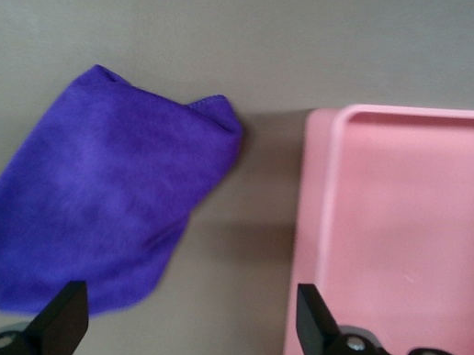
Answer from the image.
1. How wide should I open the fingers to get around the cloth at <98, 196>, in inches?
6.2 inches
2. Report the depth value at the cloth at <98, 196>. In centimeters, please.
30.3 centimeters
